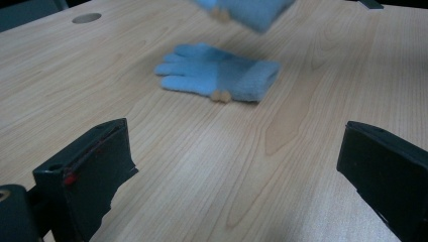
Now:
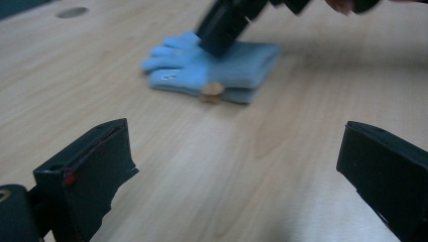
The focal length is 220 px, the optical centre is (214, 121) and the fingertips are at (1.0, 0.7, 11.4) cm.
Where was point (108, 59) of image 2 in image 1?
[122, 62]
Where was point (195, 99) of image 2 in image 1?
[206, 99]
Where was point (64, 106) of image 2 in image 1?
[81, 105]
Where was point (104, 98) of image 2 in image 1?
[119, 97]
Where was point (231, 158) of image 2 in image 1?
[242, 155]
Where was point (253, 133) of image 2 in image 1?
[263, 131]
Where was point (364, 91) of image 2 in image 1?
[371, 92]
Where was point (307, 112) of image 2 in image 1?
[315, 112]
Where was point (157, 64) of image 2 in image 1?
[169, 70]
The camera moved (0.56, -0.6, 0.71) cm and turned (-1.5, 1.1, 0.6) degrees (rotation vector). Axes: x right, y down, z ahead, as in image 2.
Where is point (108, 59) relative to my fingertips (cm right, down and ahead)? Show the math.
Match in image 1: (122, 62)
Lens distortion: small
Corrected for the turn = (122, 62) rotated by (1.5, -1.1, -0.6) degrees = (116, 56)
Shift in x = 116 − 108 = 8 px, too small to triangulate
Depth by eye ≈ 25.8 cm
Right of the camera = (x − centre x) × depth / focal length = (108 − 214) × 25.8 / 220 = -12.4 cm
Down from the camera = (y − centre y) × depth / focal length = (59 − 121) × 25.8 / 220 = -7.3 cm
From the fingertips = (right, down, depth) − fingertips = (-12.4, -7.3, 25.8) − (1.0, 0.7, 11.4) = (-13.4, -8.0, 14.4) cm
Would the fingertips close on that exact spot? no
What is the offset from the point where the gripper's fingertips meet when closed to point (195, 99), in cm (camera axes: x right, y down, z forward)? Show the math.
Match in image 1: (206, 99)
Lens distortion: small
Corrected for the turn = (206, 99) rotated by (1.5, -1.1, -0.6) degrees = (201, 93)
Shift in x = 201 − 195 = 6 px, too small to triangulate
Depth by eye ≈ 20.2 cm
Right of the camera = (x − centre x) × depth / focal length = (195 − 214) × 20.2 / 220 = -1.7 cm
Down from the camera = (y − centre y) × depth / focal length = (99 − 121) × 20.2 / 220 = -2.0 cm
From the fingertips = (right, down, depth) − fingertips = (-1.7, -2.0, 20.2) − (1.0, 0.7, 11.4) = (-2.7, -2.7, 8.8) cm
Would the fingertips close on that exact spot? no
